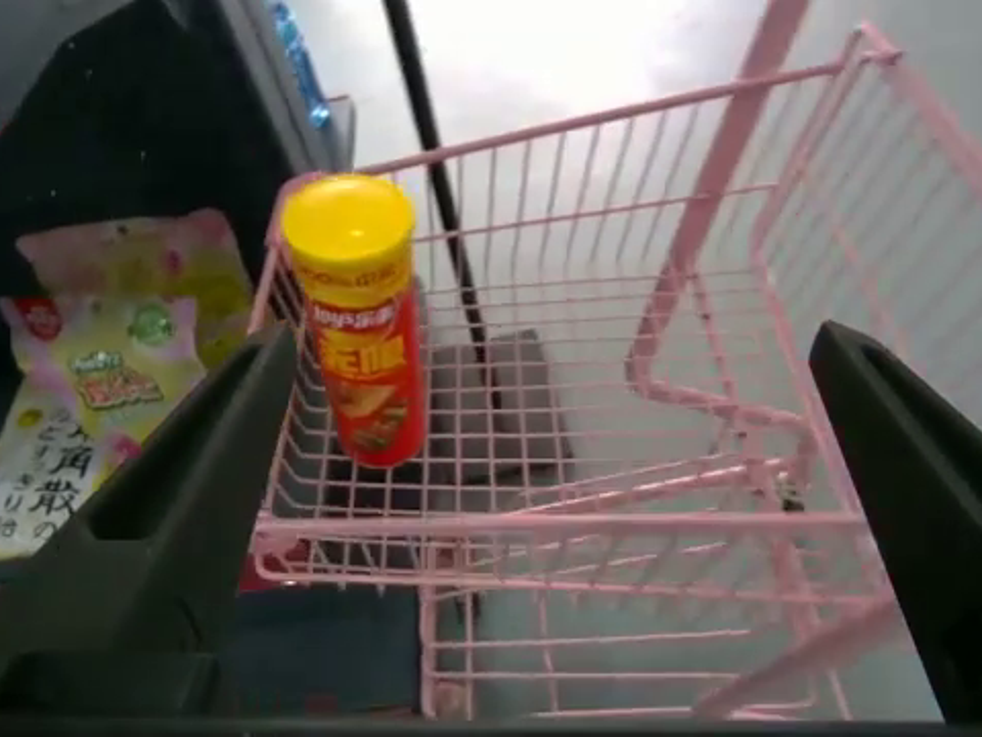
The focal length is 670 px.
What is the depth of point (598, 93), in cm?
195.1
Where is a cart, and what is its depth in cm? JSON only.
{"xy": [698, 222], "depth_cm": 62.6}
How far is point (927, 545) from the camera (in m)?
0.087
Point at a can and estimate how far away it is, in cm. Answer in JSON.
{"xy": [348, 213], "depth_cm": 35.3}
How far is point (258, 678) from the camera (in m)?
0.915
